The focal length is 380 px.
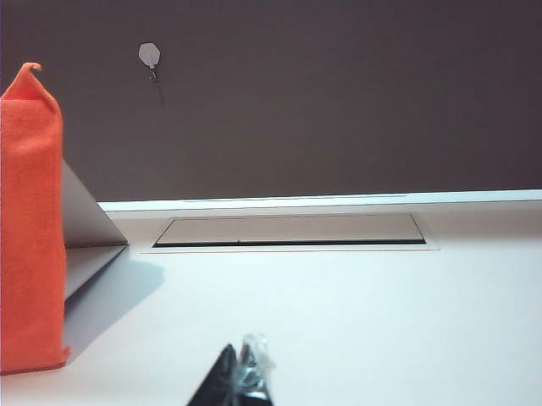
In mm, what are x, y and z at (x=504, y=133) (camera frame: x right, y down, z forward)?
(333, -100, 564)

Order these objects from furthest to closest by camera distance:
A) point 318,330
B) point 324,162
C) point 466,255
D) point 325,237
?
point 324,162
point 325,237
point 466,255
point 318,330

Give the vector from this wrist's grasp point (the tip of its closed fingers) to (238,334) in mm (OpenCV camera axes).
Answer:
(-27, 89, 271)

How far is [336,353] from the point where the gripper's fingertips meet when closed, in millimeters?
268

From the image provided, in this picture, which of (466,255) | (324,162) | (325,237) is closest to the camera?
(466,255)

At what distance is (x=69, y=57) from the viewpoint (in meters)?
0.57

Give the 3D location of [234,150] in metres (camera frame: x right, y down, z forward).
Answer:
(-0.066, -0.082, 0.609)

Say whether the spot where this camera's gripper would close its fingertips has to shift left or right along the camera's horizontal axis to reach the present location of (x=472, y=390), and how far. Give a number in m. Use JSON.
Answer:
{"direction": "right", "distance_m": 0.159}

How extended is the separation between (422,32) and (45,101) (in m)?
0.46

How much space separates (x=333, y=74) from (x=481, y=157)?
0.841 ft

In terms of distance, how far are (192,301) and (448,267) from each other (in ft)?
0.97

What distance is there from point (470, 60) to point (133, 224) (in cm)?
55.3

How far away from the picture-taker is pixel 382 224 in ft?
1.85

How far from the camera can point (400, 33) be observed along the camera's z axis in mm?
522

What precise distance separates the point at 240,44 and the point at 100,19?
20.3 cm

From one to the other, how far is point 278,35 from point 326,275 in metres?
0.33

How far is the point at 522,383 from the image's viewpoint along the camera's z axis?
0.971 feet

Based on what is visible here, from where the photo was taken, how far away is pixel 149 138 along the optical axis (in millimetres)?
613

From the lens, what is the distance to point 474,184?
0.60m

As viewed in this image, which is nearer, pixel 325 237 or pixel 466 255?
pixel 466 255

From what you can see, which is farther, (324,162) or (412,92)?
(324,162)

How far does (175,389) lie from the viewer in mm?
311

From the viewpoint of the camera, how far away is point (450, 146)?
0.58 meters

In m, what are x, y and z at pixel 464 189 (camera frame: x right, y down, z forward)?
(0.295, -0.019, 0.604)

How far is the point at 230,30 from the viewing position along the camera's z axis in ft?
1.77

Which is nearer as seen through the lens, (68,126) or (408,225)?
(408,225)

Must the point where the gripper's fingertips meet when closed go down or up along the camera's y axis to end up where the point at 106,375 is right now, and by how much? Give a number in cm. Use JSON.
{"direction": "down", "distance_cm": 11.1}
